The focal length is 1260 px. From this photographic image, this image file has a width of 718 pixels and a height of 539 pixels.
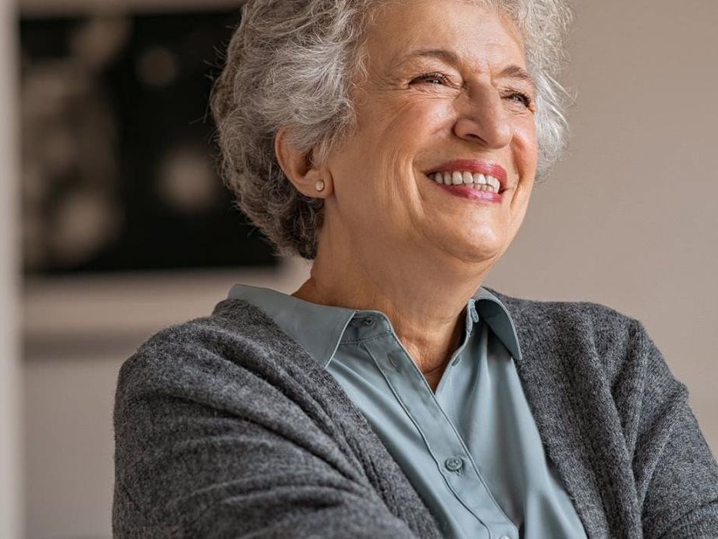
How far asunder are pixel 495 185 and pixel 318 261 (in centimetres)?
24

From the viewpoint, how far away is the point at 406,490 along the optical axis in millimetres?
1176

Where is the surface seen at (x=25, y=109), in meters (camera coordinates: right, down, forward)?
(-1.06, -0.51, 4.09)

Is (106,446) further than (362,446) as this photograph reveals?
Yes

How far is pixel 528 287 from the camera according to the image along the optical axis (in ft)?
11.6

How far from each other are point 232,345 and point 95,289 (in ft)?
9.35

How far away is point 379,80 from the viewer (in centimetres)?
138

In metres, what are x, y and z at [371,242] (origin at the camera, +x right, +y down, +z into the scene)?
(0.01, -0.03, 1.36)

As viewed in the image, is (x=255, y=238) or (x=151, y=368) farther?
(x=255, y=238)

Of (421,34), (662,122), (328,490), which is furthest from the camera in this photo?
(662,122)

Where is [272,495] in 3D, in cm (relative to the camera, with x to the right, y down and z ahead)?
(-7, 19, 105)

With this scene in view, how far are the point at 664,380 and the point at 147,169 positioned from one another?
2.85 m

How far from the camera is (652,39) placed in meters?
3.56

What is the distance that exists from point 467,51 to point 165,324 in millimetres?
2603

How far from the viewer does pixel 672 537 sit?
127 cm

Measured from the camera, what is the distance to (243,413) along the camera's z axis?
3.70ft

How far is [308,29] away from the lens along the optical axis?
55.9 inches

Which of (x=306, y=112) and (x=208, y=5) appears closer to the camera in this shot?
(x=306, y=112)

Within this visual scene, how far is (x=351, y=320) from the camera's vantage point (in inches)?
52.3

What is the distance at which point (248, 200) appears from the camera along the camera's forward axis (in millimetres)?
1572

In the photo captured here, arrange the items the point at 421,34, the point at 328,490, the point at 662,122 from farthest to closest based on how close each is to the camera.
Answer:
the point at 662,122
the point at 421,34
the point at 328,490

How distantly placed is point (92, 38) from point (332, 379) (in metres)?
3.01

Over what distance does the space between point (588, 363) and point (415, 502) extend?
28cm
